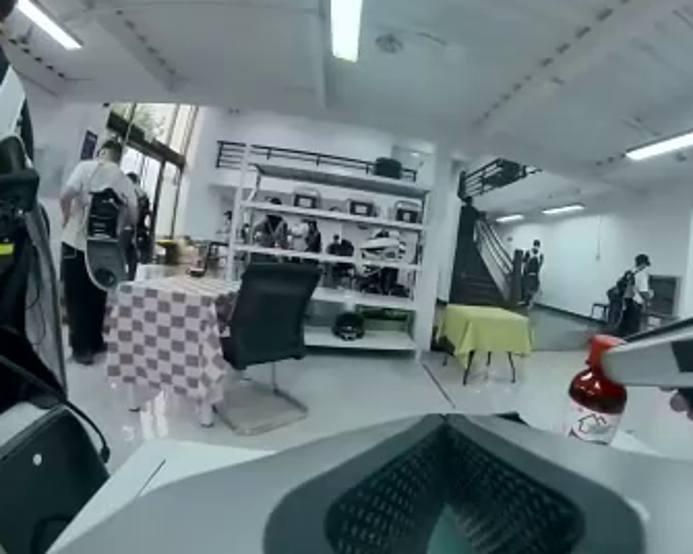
### What is the depth value of the spot at column 522, row 344?
8.2 feet

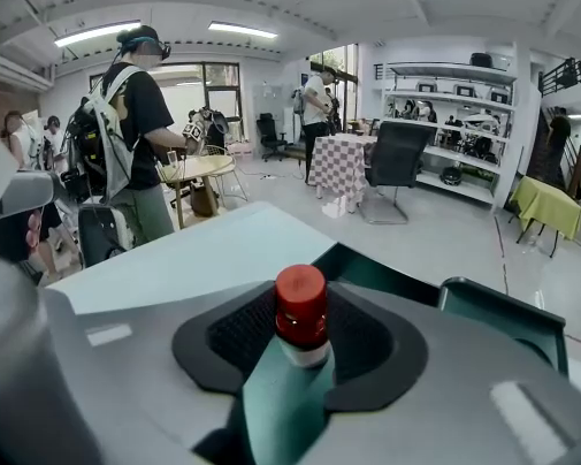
### What is the depth value of the spot at column 308, row 48?
9.0 feet

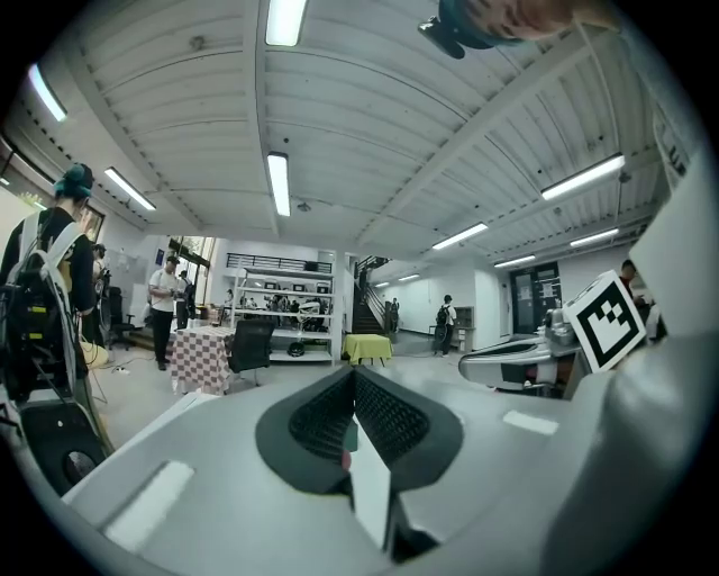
### What is the depth value of the spot at column 453, row 172?
6.0 feet

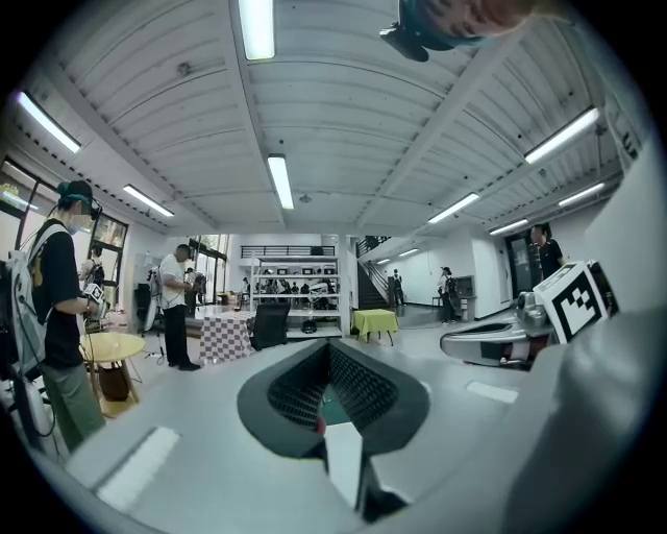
### What is the depth value of the spot at column 221, row 252?
17.0 feet

